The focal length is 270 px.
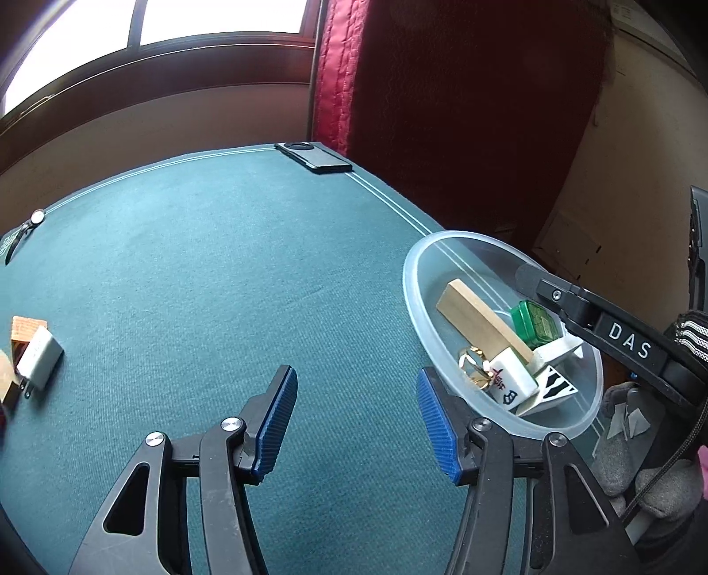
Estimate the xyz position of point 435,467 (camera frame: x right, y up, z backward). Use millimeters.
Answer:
(47, -99, -134)

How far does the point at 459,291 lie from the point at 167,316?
0.221 meters

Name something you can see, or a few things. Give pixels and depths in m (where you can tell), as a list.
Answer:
- clear plastic bowl [413,305]
- dark phone [316,156]: 0.411 m
- wristwatch [26,228]
- white charger [39,358]
- red curtain [442,110]: 0.485 m

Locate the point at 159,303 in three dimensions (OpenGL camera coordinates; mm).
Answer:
(-149, -2, -169)

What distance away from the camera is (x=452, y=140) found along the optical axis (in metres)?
0.566

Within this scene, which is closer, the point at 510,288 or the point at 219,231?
the point at 219,231

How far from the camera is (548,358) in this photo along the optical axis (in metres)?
0.170

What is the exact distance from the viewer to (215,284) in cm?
19.4

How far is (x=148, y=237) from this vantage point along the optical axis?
214 mm

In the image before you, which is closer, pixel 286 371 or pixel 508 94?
pixel 286 371

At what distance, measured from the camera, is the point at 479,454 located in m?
0.064

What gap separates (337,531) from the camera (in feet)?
0.334

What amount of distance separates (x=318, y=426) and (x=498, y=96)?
0.854 meters

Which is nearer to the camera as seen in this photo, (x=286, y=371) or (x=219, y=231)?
(x=286, y=371)

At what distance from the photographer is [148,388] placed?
0.127 meters

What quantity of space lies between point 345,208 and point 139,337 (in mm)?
259

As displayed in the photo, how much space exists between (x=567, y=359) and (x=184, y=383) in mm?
332

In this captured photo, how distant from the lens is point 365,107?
1.344 ft
